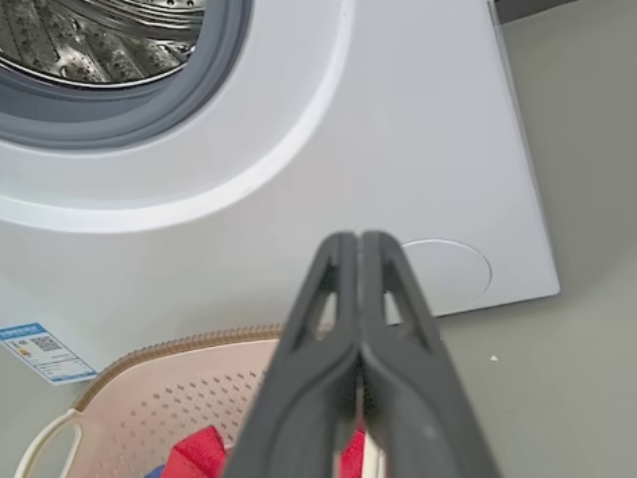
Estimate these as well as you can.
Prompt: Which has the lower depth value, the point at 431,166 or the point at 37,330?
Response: The point at 431,166.

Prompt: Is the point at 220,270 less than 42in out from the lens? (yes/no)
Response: Yes.

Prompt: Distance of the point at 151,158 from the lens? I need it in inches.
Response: About 22.8in.

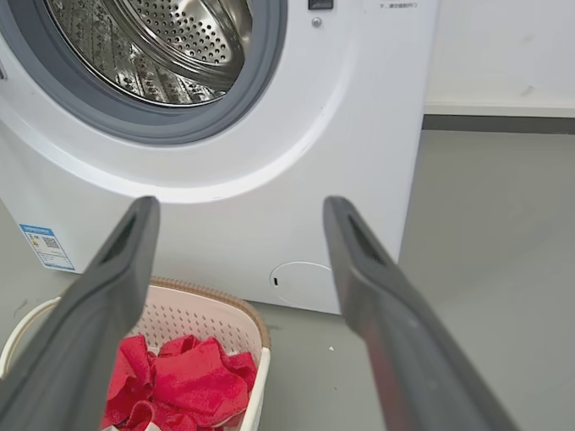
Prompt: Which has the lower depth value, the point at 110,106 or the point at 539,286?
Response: The point at 110,106.

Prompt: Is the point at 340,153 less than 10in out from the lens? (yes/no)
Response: No.

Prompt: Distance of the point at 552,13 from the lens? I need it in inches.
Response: About 34.3in.

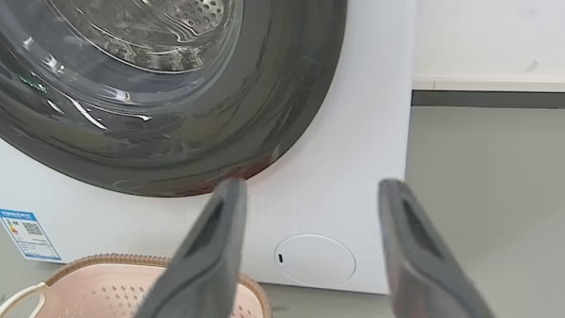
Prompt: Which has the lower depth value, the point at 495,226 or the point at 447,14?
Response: The point at 495,226.

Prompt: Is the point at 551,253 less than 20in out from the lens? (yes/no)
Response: No.

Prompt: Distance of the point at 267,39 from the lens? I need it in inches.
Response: About 16.9in.

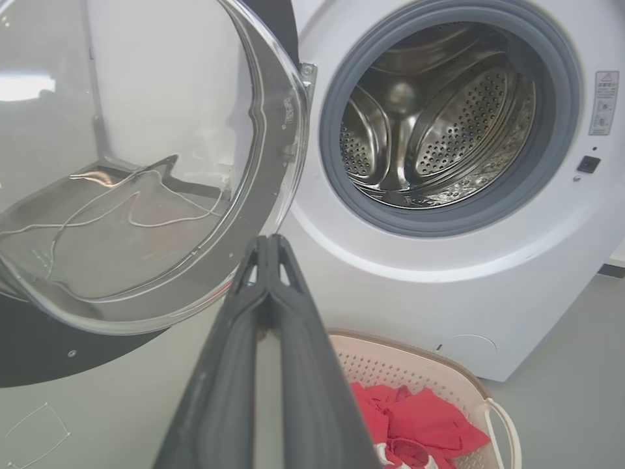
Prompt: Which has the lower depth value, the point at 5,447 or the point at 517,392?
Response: The point at 5,447.

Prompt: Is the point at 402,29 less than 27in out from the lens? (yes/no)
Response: Yes.

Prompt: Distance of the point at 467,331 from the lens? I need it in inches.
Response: About 25.2in.

